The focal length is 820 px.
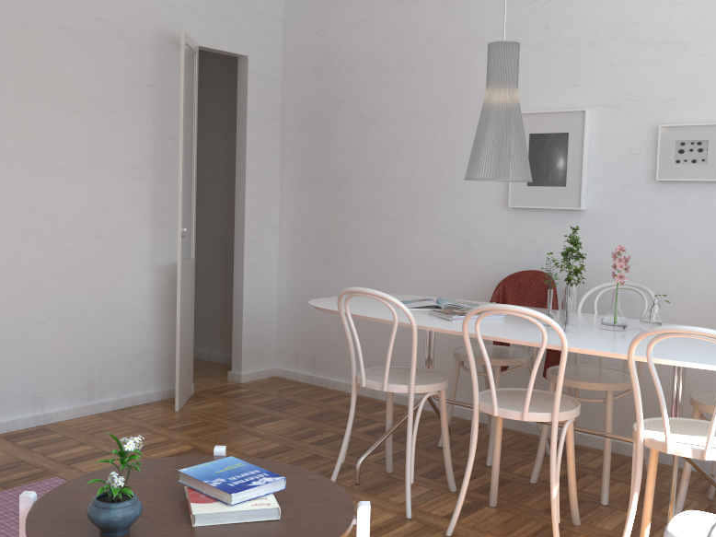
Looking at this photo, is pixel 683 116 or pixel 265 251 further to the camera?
pixel 265 251

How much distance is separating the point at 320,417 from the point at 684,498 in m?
2.09

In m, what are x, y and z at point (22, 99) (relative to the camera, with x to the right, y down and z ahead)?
(-1.74, -0.88, 4.20)

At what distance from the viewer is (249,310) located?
18.4ft

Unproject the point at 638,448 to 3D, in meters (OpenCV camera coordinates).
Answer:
(0.93, 0.60, 2.75)

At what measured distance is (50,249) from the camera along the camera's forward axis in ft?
14.4

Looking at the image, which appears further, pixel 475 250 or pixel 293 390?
pixel 293 390

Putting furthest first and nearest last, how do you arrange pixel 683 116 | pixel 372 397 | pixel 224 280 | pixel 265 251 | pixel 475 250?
pixel 224 280 → pixel 265 251 → pixel 372 397 → pixel 475 250 → pixel 683 116

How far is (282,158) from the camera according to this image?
18.7 feet

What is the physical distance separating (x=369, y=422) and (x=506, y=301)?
3.48 ft

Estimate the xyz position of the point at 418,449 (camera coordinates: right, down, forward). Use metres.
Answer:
(0.31, 0.93, 4.21)

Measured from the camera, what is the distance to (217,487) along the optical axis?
1548mm

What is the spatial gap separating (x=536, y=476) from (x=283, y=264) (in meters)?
2.58

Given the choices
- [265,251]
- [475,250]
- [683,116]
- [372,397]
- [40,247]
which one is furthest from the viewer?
[265,251]

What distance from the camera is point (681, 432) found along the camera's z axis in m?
2.82

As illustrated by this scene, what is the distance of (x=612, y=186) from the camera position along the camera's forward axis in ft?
13.9

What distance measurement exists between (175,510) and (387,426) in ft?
7.49

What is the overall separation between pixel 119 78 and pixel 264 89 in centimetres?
116

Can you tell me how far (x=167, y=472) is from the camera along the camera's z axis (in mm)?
1768

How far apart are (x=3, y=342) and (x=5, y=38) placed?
1.56 meters

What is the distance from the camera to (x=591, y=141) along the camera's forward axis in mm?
4292

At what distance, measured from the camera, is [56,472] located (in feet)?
12.1

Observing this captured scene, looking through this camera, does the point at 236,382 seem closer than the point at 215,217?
Yes
